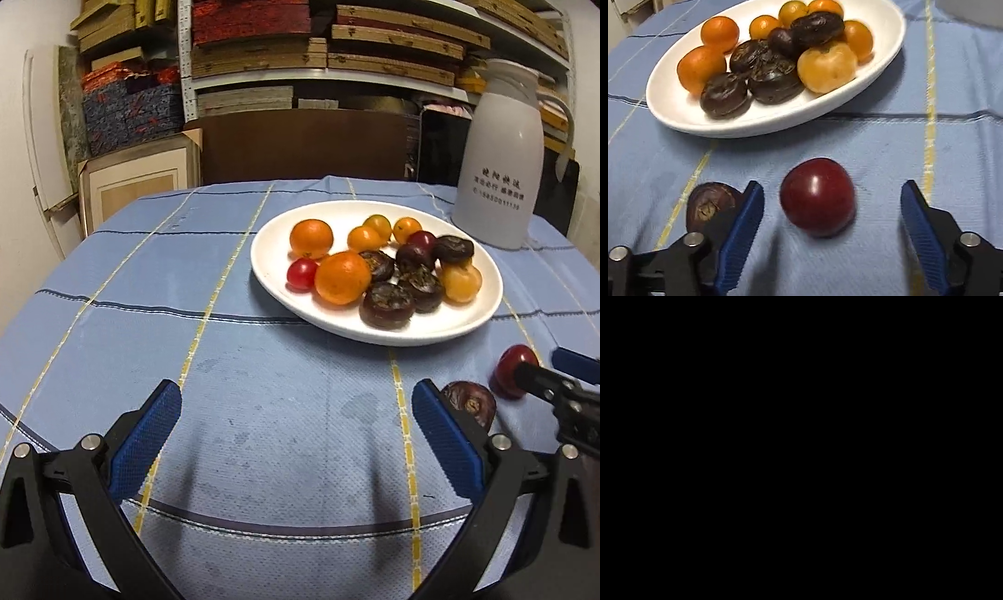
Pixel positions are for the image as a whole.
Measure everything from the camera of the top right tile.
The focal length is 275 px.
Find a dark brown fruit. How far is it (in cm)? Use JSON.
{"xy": [708, 206], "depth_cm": 13.9}
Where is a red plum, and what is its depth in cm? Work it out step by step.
Pixel: (817, 197)
Edge pixels: (785, 216), (852, 182)
Apparent size = √((852 − 785)² + (216 − 182)²) = 75 px
Real size ≈ 3.8 cm
Depth = focal length × real size ÷ apparent size = 275 × 3.8 ÷ 75 = 13.9 cm
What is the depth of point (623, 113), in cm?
26.3
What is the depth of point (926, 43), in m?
0.261
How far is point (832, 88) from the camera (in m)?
0.195
